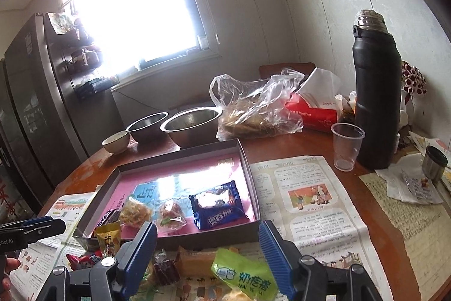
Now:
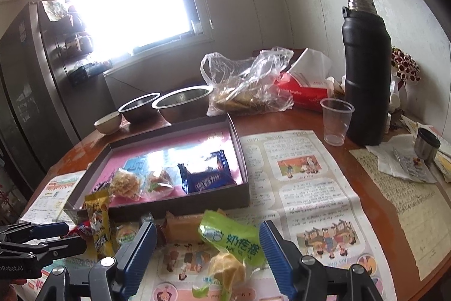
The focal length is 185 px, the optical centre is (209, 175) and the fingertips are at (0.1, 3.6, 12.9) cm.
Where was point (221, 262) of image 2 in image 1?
out of view
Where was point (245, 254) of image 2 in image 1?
[256, 290]
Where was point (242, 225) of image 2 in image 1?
[254, 261]
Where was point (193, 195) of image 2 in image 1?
[206, 232]
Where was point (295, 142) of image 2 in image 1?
[305, 169]
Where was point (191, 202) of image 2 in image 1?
[204, 238]
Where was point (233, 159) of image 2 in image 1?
[244, 190]
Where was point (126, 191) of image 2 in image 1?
[137, 222]
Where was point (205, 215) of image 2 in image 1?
[218, 253]
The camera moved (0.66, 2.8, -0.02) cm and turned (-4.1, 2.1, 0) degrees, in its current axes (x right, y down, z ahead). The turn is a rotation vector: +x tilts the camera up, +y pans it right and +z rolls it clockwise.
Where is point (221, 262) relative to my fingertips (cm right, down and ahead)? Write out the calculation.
Match in image 1: out of view, so can't triangulate
Estimated depth ~ 14.6 cm
Right of the camera ~ 1.0 cm
Down from the camera ~ 7.4 cm
From the fingertips = (right, down, depth) - fingertips = (1.0, 7.4, 14.6) - (0.1, 3.6, 12.9) = (0.9, 3.8, 1.7) cm
Would closing now pinch that exact spot? no
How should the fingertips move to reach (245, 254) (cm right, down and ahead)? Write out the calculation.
Match in image 1: (256, 290)
Lens distortion: too large to triangulate
Estimated depth ~ 16.8 cm
Right of the camera ~ 3.5 cm
Down from the camera ~ 7.8 cm
From the fingertips = (right, down, depth) - fingertips = (3.5, 7.8, 16.8) - (0.1, 3.6, 12.9) = (3.4, 4.2, 3.9) cm
Would closing now pinch that exact spot? no
